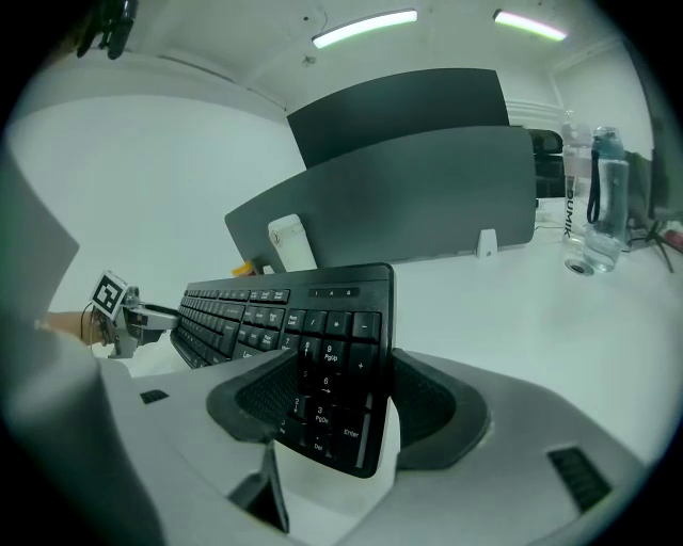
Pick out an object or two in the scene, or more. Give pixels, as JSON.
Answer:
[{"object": "keyboard", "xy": [278, 310]}, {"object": "clear bottle", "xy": [603, 202]}]

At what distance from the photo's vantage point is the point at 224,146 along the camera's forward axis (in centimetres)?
117.7

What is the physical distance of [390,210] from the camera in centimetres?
31.4

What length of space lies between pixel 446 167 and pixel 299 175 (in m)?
0.31

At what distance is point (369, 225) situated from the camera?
344mm

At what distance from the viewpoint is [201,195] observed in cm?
99.9

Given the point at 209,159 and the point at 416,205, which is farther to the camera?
the point at 209,159

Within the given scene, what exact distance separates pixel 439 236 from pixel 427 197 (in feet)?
0.28

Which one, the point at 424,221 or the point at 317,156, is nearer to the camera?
the point at 424,221

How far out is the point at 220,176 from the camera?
1.16 metres

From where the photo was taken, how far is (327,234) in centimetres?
38.9

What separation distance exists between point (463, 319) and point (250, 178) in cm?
204.6

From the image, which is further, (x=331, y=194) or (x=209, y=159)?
(x=209, y=159)

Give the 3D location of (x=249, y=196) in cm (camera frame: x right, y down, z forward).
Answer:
(-93.9, -79.6, 145.6)

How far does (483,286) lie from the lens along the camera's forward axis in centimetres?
22.0

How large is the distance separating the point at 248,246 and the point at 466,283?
0.60 meters

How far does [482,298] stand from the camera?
0.666 feet

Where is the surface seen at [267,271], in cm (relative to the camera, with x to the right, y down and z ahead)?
(-23.4, -0.7, 49.6)
